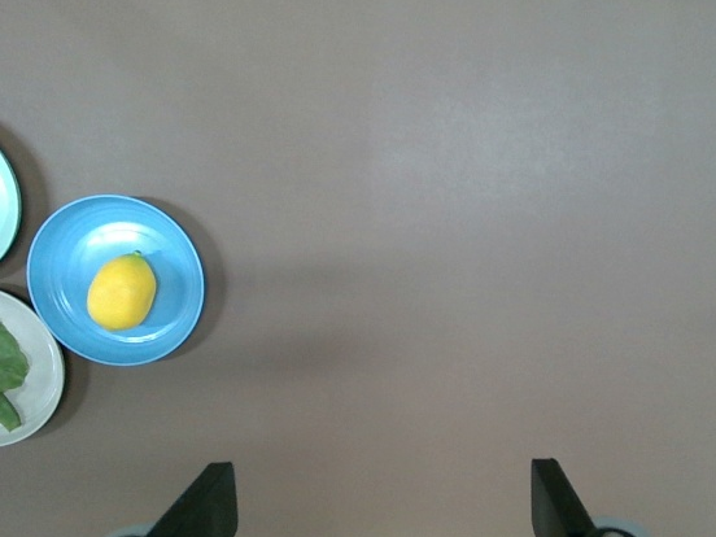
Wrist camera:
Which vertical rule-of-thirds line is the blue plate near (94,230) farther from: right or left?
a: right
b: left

a

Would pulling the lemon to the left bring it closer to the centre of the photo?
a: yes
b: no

b

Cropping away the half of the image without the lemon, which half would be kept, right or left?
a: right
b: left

b

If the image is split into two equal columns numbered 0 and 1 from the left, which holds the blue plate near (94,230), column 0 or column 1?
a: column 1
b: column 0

b

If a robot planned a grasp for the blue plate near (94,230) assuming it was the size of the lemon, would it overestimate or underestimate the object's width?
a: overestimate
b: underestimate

b

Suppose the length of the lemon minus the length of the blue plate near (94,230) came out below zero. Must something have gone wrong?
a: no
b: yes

a

